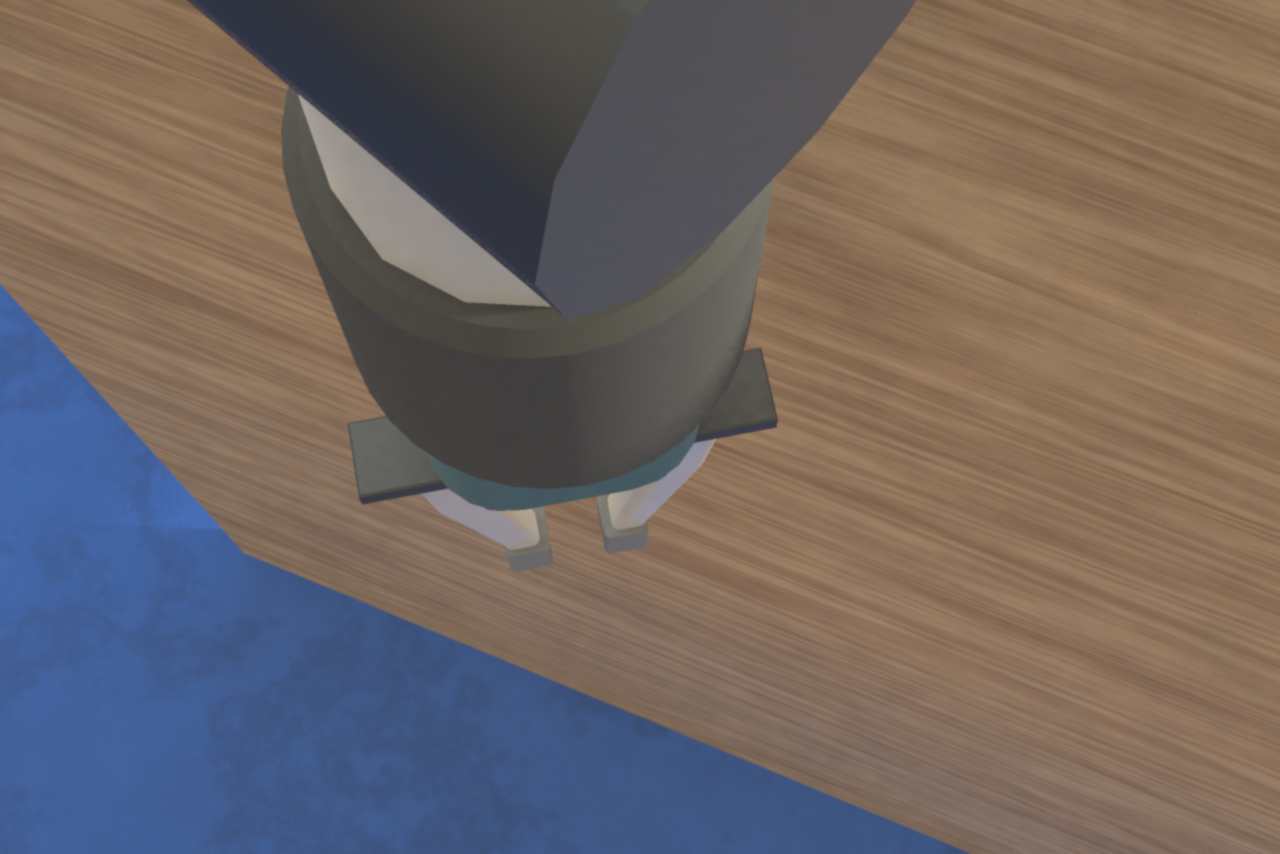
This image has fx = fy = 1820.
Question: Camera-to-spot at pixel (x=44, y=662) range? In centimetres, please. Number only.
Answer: 142.9

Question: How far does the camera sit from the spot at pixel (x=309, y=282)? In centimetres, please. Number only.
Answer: 69.5

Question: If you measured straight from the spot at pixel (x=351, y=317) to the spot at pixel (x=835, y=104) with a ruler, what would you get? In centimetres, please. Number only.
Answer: 8.3

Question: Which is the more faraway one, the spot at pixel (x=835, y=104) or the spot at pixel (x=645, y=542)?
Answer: spot at pixel (x=645, y=542)

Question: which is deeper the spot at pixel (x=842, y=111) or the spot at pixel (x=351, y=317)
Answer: spot at pixel (x=842, y=111)

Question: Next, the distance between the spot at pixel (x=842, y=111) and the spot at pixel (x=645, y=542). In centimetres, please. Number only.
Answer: 11.8

